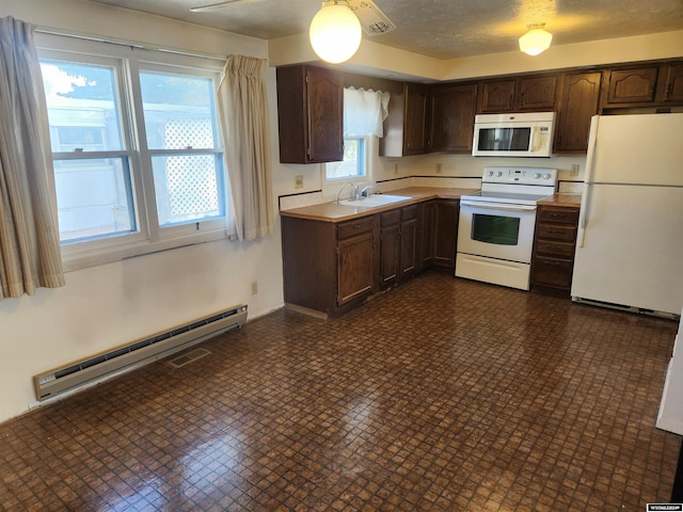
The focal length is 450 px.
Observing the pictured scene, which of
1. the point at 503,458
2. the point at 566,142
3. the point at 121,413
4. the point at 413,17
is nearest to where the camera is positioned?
the point at 503,458

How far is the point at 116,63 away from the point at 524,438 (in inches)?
124

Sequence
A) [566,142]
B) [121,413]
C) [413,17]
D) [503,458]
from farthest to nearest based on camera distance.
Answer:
1. [566,142]
2. [413,17]
3. [121,413]
4. [503,458]

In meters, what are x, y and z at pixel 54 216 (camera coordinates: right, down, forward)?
(-1.58, -0.22, 2.47)

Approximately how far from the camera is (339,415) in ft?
8.13

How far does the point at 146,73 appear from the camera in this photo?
114 inches

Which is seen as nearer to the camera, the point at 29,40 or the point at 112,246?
the point at 29,40

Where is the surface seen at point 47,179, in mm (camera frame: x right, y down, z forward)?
(-1589, -412, 2420)

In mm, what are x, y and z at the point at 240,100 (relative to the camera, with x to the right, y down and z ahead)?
(-744, -1145, 3301)

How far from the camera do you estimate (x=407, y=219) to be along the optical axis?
4.55m

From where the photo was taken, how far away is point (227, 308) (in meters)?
3.61

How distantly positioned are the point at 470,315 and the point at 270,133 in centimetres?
229

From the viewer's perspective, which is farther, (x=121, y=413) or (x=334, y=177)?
(x=334, y=177)

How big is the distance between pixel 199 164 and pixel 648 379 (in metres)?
3.37

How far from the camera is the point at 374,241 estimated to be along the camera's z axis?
411 centimetres

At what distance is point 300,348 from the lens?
3.31 meters

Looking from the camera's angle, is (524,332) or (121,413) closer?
(121,413)

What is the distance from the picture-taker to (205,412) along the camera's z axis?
253 centimetres

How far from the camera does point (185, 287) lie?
130 inches

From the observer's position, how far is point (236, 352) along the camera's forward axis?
3.26 m

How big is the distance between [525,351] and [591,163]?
1.71 metres

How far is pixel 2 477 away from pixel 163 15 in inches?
106

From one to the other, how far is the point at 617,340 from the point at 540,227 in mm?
1254
